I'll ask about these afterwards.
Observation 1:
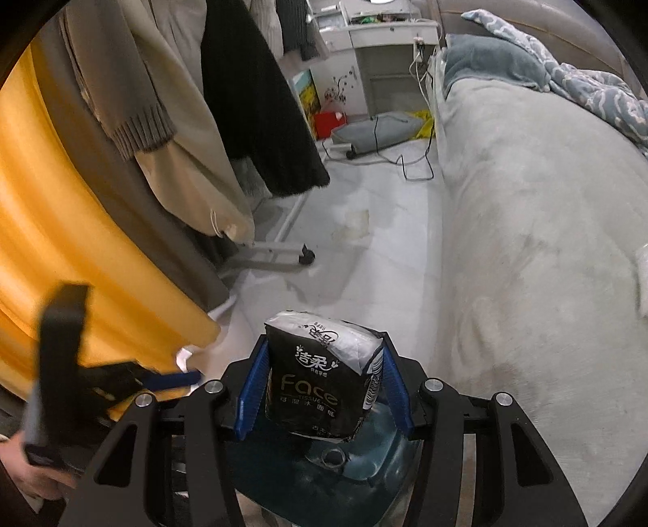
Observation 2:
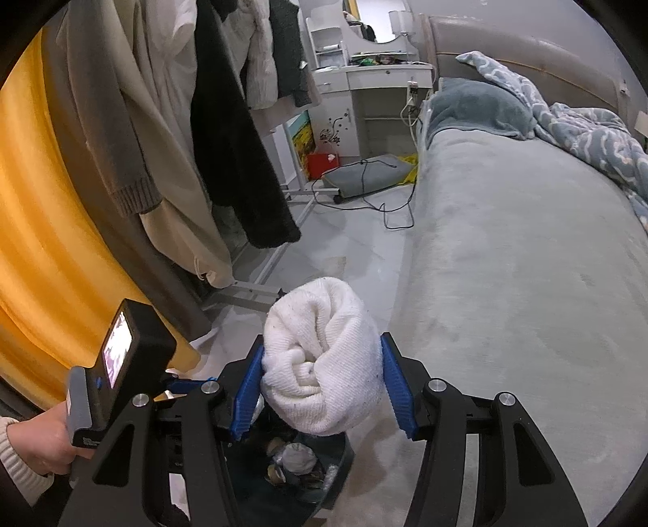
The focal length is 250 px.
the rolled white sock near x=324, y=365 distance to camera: 9 centimeters
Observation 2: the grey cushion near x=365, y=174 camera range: 119 centimeters
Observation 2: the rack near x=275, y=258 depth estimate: 95 centimeters
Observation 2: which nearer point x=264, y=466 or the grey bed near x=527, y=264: The grey bed near x=527, y=264
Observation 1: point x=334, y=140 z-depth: 117 centimeters
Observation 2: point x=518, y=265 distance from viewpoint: 20 centimeters
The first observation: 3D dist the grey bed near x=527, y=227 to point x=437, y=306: 44 centimeters
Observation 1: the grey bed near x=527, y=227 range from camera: 16 centimeters
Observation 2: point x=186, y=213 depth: 42 centimeters
